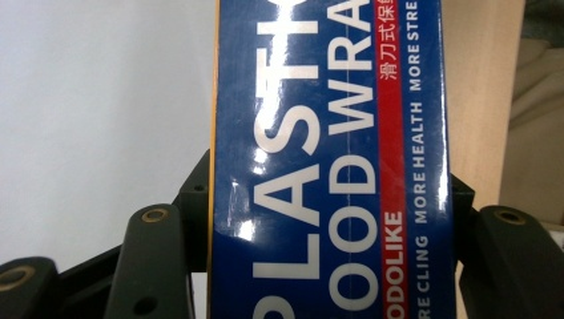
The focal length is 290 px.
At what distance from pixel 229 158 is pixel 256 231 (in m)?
0.02

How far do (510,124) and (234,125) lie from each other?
0.23 m

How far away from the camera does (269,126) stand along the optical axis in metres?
0.07

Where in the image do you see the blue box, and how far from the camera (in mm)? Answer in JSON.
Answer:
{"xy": [329, 166], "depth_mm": 71}

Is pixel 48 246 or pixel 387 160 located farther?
pixel 48 246

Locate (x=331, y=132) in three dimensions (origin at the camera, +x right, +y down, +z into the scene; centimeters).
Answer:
(1.2, -0.7, 7.1)

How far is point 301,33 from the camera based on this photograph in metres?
0.07

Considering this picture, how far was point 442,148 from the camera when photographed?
0.226 feet

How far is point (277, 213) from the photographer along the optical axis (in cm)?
7.0

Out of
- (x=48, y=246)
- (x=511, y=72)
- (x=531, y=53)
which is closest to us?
(x=48, y=246)

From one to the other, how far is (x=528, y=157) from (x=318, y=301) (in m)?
0.23

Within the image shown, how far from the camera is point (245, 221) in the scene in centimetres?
7.0

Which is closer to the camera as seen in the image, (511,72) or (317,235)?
(317,235)

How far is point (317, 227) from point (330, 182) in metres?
0.01

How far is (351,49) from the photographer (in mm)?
73

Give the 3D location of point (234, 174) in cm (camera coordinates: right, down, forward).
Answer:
(-1.2, 0.4, 7.2)

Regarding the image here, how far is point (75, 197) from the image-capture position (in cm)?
17.0

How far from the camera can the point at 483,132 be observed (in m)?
0.21
